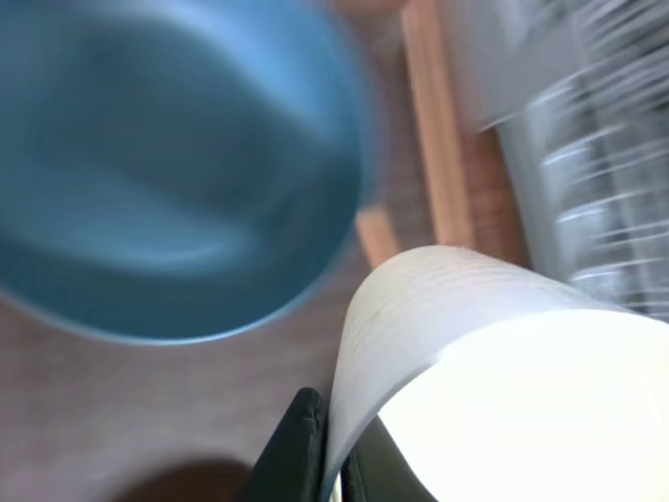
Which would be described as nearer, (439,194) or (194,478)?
(194,478)

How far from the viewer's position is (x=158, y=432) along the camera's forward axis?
220mm

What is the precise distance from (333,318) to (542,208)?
0.160m

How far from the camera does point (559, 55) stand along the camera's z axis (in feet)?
0.923

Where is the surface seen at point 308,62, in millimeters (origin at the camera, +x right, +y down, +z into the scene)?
(-14, -106, 253)

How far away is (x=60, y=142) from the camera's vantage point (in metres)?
0.216

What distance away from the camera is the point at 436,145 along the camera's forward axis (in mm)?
320

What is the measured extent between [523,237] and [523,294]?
0.272 m

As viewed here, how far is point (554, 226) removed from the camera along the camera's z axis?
30.2cm

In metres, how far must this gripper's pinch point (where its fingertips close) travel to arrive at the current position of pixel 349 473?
0.034

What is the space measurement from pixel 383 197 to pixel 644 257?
15.8 cm

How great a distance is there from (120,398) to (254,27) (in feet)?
0.683

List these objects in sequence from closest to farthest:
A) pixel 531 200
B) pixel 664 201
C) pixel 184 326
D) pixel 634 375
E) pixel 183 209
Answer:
1. pixel 634 375
2. pixel 184 326
3. pixel 183 209
4. pixel 664 201
5. pixel 531 200

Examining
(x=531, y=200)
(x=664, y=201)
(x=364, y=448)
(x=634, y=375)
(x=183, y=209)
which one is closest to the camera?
(x=364, y=448)

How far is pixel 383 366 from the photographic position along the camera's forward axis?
0.267 ft

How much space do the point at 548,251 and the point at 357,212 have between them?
15.5cm

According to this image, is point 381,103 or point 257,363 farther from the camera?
point 381,103

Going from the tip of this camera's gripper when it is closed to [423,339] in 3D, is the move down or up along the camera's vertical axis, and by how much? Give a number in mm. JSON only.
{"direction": "up", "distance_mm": 18}

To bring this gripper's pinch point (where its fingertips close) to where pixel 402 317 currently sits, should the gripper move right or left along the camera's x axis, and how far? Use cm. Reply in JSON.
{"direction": "right", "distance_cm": 1.7}

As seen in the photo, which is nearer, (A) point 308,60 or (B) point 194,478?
(B) point 194,478

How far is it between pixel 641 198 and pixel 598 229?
0.030m

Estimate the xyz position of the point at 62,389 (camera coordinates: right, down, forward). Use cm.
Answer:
(-12.6, 6.4, 20.5)

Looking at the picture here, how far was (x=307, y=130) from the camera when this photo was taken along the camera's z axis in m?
0.264

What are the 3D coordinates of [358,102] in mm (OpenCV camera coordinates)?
(13, -80, 245)

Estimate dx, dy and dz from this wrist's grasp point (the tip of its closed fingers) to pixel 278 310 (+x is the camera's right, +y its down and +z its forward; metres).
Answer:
(-0.023, -0.007, 0.109)

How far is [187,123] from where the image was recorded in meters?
0.248

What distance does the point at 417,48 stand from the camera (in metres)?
0.324
